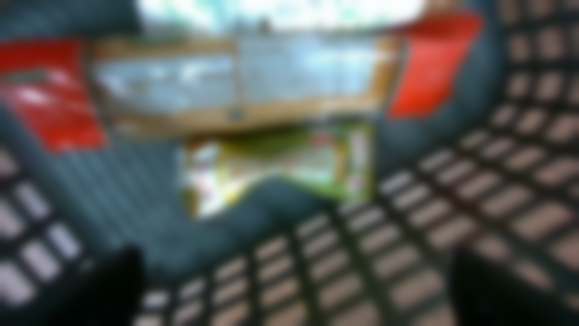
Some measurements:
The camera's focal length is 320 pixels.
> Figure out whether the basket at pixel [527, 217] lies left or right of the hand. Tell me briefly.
Right, that's it.
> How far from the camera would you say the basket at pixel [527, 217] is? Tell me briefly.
Looks like 18.5 cm.
